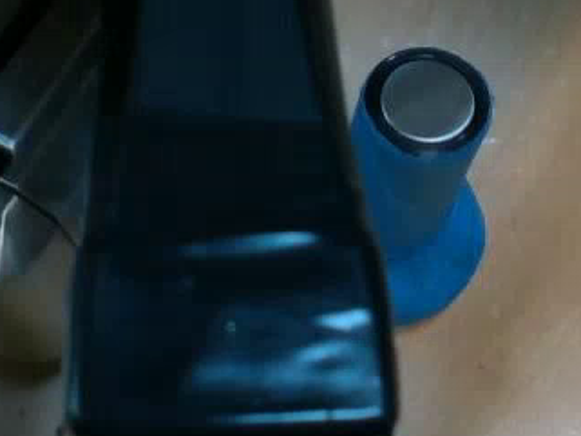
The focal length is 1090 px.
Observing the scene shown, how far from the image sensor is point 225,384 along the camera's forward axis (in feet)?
0.28

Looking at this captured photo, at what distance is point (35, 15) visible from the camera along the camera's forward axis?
9.10 inches

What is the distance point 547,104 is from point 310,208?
8.56 inches

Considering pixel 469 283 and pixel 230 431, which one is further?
pixel 469 283

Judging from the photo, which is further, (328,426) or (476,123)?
(476,123)

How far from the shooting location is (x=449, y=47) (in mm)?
304

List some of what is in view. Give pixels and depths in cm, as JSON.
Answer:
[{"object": "blue tamper", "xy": [422, 187], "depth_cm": 22.4}]

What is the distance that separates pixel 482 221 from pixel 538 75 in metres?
0.05

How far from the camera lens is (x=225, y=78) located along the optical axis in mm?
100

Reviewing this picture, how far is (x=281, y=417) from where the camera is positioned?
84 millimetres

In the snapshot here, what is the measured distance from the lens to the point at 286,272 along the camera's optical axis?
0.09m

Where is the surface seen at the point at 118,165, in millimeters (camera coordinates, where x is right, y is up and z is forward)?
(-15, 5, 94)

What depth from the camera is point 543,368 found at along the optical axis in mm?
269

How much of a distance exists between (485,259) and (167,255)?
0.20 metres

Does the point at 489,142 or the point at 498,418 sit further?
the point at 489,142

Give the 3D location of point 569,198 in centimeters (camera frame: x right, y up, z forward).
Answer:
(7.0, 0.5, 28.8)

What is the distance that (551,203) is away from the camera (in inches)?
11.30

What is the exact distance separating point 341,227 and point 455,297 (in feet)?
0.61
